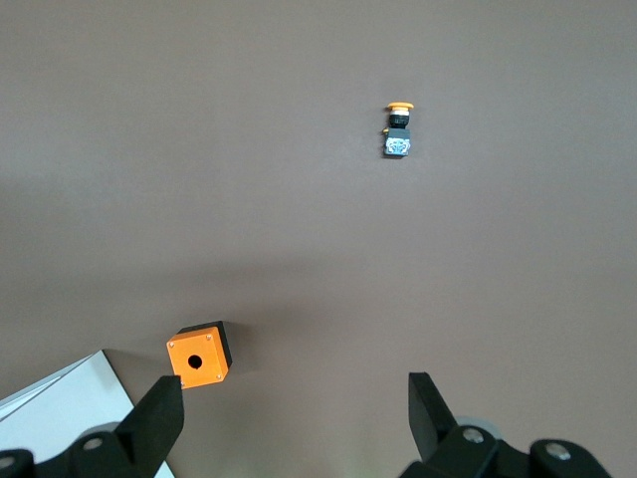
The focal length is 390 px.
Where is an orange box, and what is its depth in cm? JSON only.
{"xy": [197, 351], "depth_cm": 57.8}
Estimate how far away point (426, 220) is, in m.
0.62
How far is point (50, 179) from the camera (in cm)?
61.2
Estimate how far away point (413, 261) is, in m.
0.62
